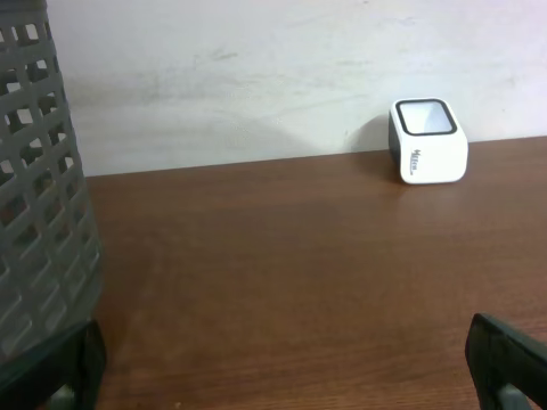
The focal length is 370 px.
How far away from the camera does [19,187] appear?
0.230 metres

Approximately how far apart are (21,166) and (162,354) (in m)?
0.174

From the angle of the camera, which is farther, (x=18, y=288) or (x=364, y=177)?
(x=364, y=177)

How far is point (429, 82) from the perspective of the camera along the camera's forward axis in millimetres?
578

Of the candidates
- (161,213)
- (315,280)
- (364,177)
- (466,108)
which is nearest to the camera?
(315,280)

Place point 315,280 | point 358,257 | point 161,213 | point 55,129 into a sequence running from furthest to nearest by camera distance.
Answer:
point 161,213 > point 358,257 > point 315,280 > point 55,129

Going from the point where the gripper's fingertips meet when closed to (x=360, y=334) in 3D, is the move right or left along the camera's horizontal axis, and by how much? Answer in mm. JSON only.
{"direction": "right", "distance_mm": 69}

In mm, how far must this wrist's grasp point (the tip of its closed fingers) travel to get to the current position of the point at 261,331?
231

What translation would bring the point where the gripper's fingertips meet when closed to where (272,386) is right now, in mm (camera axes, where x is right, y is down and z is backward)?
(-3, 98, -173)

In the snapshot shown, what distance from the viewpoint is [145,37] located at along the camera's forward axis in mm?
543

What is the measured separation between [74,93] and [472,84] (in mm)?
629

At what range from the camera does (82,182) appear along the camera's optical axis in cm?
31.5

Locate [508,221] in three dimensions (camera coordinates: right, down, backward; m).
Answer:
(0.273, 0.019, -0.416)

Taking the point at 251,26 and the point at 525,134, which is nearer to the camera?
the point at 251,26

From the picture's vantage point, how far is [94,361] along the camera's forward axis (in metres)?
0.093

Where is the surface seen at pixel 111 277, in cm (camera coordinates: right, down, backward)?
(-17.1, 7.6, -39.6)

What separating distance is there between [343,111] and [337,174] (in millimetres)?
115

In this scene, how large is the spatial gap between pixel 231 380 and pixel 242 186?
0.324 meters

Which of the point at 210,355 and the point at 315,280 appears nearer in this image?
the point at 210,355

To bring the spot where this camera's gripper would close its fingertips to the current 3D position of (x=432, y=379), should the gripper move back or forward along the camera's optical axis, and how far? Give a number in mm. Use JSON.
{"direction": "forward", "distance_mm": 164}

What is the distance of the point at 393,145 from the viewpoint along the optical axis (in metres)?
0.555

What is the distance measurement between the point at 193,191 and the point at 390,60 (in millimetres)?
361

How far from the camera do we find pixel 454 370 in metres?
0.262

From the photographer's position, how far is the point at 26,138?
237 millimetres

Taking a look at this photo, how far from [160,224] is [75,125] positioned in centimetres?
26.5

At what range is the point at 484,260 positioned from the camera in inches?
14.32

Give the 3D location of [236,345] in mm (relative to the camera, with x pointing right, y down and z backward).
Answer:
(-30, 115, -303)
